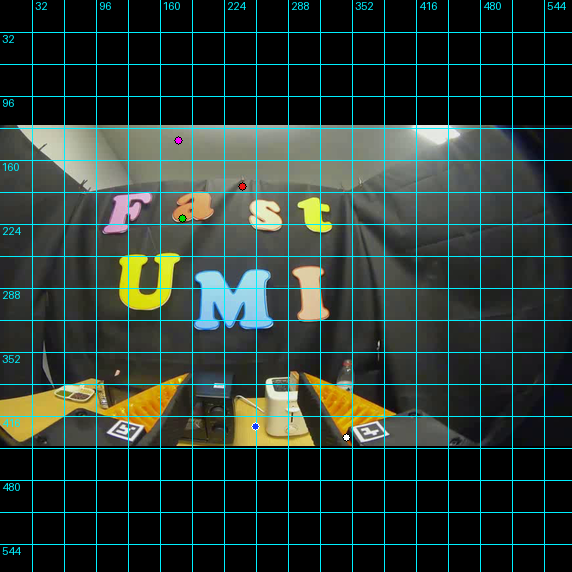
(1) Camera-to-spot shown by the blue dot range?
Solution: In this image, the depth of the spot shown by the blue dot is roughly 0.510 m.
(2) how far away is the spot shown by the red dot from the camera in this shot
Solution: Relative to the camera, the spot shown by the red dot sits at a depth of 1.172 m.
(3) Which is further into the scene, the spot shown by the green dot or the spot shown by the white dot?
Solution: Of the spot shown by the green dot and the spot shown by the white dot, the camera is farther from the spot shown by the green dot.
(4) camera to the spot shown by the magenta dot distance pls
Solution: Relative to the camera, the spot shown by the magenta dot sits at a depth of 1.825 m.
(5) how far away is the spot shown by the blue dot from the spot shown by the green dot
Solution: The distance from the spot shown by the green dot to the spot shown by the blue dot is 1.142 m.
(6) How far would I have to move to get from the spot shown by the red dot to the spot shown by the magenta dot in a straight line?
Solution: Measured in 3D, the distance from the spot shown by the red dot to the spot shown by the magenta dot is 1.817 m.
